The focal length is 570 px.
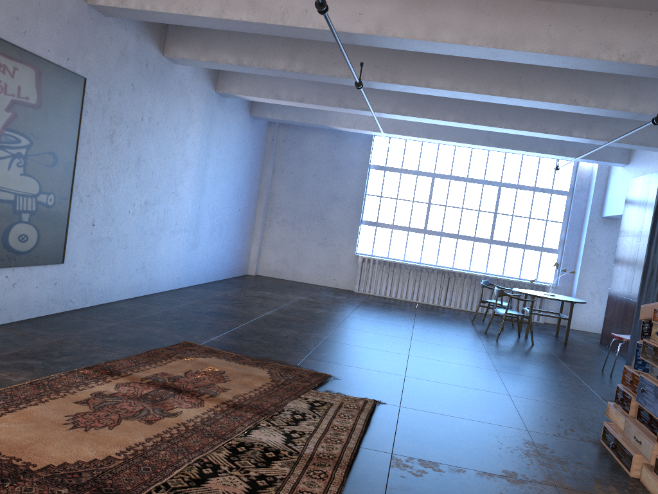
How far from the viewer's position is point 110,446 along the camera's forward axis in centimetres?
329

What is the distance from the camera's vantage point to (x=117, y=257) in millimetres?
7672

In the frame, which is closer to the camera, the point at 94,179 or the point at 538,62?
the point at 538,62

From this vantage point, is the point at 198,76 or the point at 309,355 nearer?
the point at 309,355

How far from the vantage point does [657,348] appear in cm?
412

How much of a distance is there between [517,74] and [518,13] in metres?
1.85

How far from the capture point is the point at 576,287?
40.7 feet

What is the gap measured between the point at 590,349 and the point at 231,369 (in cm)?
703

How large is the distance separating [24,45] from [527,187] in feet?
33.9

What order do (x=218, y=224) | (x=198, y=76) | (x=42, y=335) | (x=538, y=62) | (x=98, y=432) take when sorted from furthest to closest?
(x=218, y=224) > (x=198, y=76) > (x=538, y=62) > (x=42, y=335) > (x=98, y=432)

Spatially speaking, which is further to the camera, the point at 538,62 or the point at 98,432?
the point at 538,62

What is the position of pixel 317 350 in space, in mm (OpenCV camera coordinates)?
(-414, 1068, 6656)

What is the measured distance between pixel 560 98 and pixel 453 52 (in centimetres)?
212

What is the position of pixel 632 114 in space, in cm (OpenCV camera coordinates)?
(360, -187, 734)

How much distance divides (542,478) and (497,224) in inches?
381

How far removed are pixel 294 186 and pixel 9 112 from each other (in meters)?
8.36

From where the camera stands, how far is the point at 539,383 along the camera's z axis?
6.73m

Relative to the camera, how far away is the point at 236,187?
11834 mm

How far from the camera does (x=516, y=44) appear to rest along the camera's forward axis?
566cm

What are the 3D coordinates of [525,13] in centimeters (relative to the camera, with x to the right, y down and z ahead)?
(170, -244, 564)

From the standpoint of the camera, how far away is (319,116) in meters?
11.8

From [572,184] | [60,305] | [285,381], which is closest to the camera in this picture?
[285,381]

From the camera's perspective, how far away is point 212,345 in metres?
6.17
